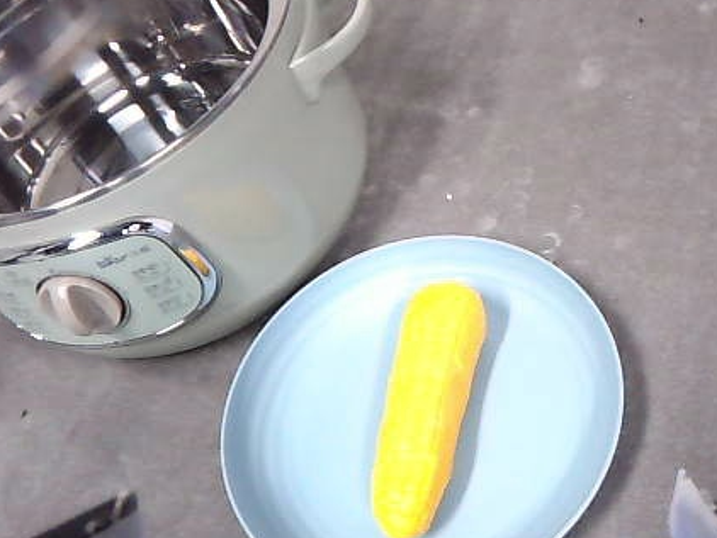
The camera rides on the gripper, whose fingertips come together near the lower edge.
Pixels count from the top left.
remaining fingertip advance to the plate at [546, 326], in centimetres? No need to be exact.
That'd be 25 centimetres.
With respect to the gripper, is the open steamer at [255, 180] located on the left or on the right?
Left, that's it.
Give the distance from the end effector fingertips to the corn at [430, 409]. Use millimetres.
Something like 213 millimetres.
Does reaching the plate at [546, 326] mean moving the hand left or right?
Right, I think.
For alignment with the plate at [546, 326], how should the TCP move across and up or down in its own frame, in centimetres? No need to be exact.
Move the gripper 7 centimetres to the right and 5 centimetres down.
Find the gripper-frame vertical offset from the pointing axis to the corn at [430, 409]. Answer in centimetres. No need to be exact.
For the arm to point straight at the corn at [430, 409], its up/down shift in the end effector's frame is 7 centimetres down.
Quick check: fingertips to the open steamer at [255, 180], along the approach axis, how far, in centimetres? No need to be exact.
About 26 centimetres along the axis.
